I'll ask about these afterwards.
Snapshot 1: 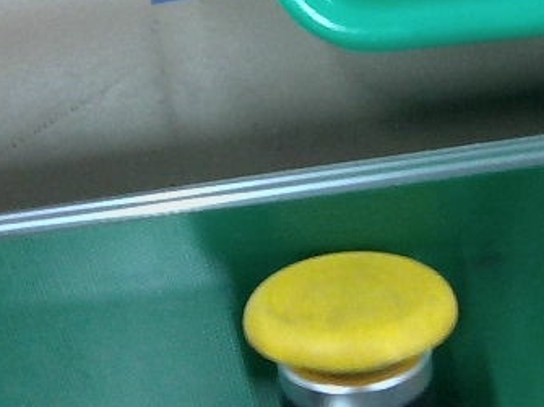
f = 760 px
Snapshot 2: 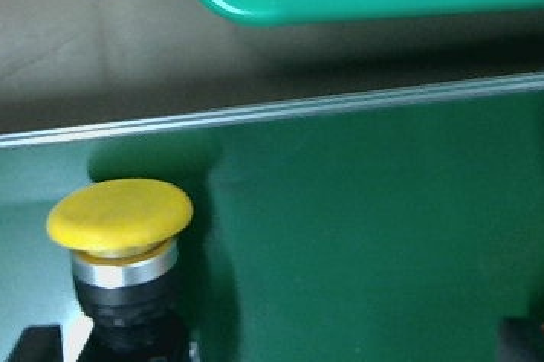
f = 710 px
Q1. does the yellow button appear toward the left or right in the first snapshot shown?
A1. Right.

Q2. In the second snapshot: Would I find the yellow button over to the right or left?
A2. Left.

